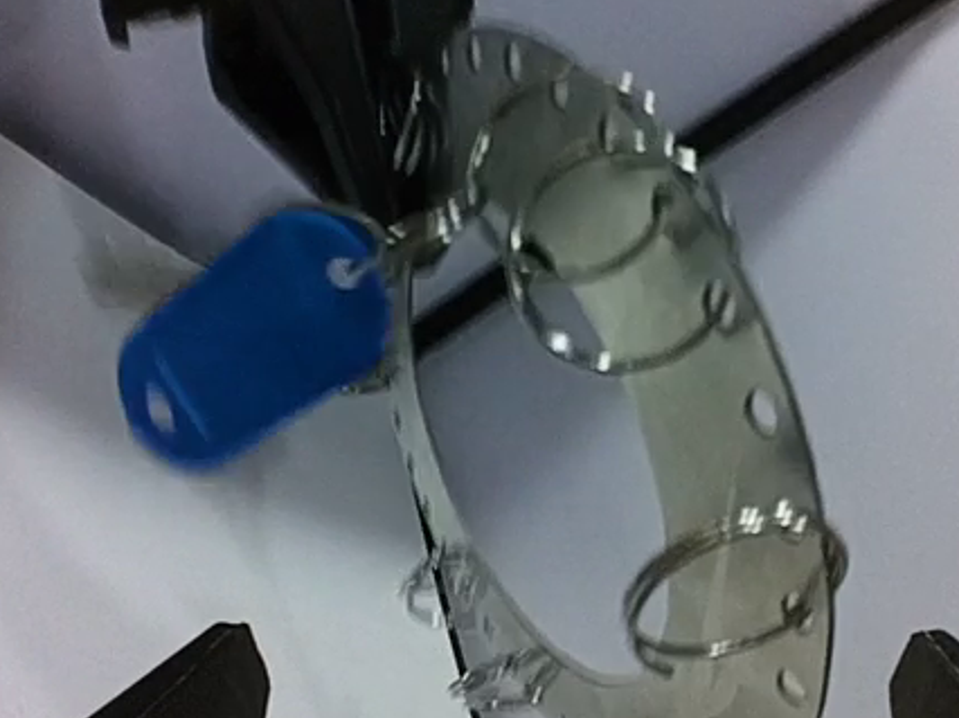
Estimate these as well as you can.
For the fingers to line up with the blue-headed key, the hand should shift 0.047 meters left.
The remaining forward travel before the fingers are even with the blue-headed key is 0.053 meters.
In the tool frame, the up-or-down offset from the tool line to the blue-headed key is 0.028 meters up.
